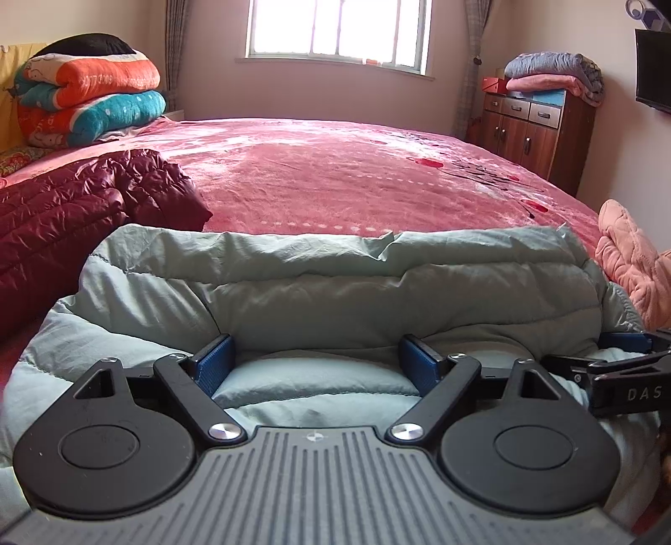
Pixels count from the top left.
- the depth at the maroon puffer jacket at x=75, y=210, in mm?
= 228
- How far off is the maroon puffer jacket at x=75, y=210 from the pale green puffer jacket at x=335, y=285, in mm?
= 256
- camera to the pink bedspread at x=335, y=168 distance pls
In mm, please.
= 551
- Depth reading at the wooden cabinet at x=532, y=130, in mm?
= 1320
- What's the difference between how far the pale green puffer jacket at x=335, y=285 is and how far the point at x=436, y=407 is from the camera, in mm?
= 96
- At what distance from the camera does the point at x=428, y=197 appear, in mm?
= 468
